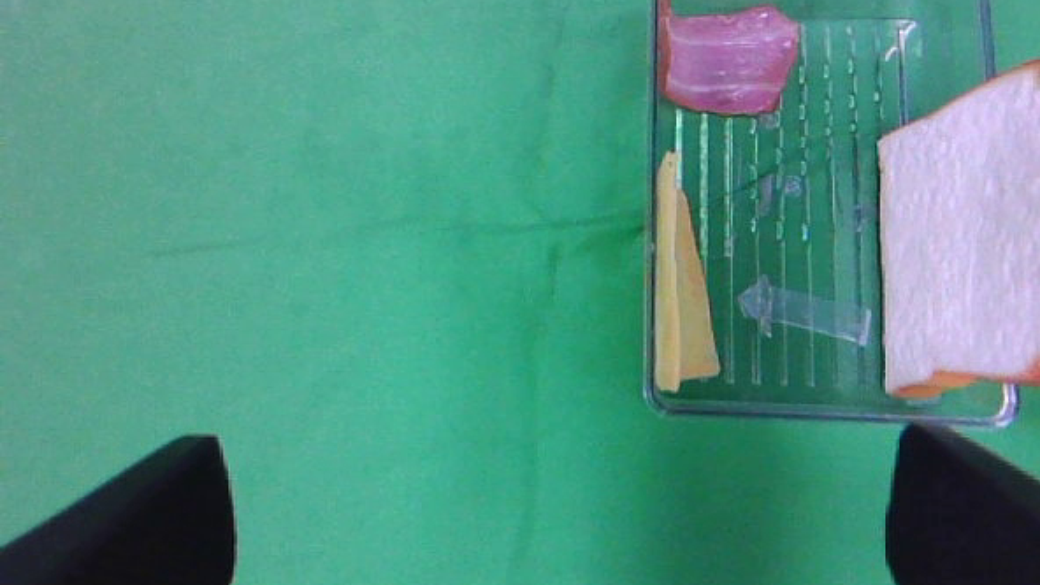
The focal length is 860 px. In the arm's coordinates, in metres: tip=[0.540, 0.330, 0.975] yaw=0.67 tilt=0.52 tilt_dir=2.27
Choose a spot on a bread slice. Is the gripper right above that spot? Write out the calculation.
Bread slice: pixel (1002, 209)
Where the gripper would land: (554, 433)
Offset right in the image: about 0.148 m
Offset up in the image: about 0.078 m
Image right, in the arm's axes = (cos(yaw), sin(yaw)) = (cos(0.67), sin(0.67)) = (0.784, 0.621)
Image up, in the arm's axes = (-sin(yaw), cos(yaw)) = (-0.621, 0.784)
Move = offset right * image right + offset up * image up = 0.148 * (0.784, 0.621) + 0.078 * (-0.621, 0.784) = (0.068, 0.153) m
Target = tip + move = (0.540, 0.330) + (0.068, 0.153) = (0.608, 0.483) m
Distance to move = sqrt(0.068^2 + 0.153^2) = 0.167 m
Lined up (within 0.02 m)? 0.167 >= 0.02, so no
